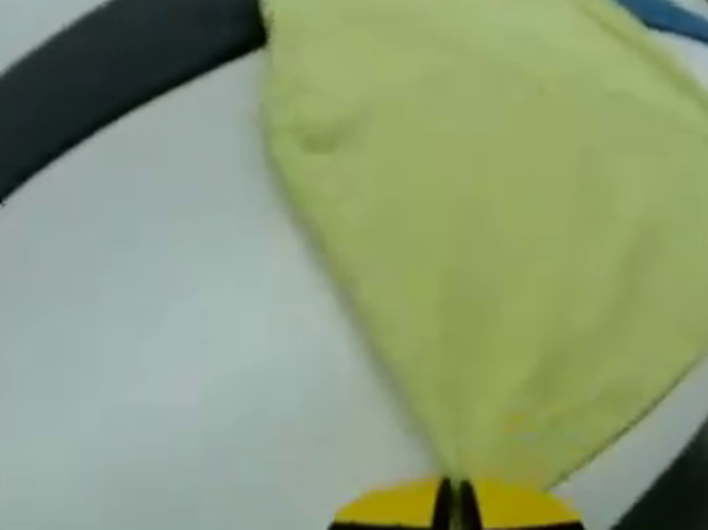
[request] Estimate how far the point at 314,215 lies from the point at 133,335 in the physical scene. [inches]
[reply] 3.0 in.
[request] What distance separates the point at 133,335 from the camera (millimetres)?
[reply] 130 mm.
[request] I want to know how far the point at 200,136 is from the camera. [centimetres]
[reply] 17.3 cm.
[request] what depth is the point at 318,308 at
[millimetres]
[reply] 142 mm.
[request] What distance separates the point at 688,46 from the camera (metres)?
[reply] 0.319 m.
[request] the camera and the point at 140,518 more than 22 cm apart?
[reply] Nope.
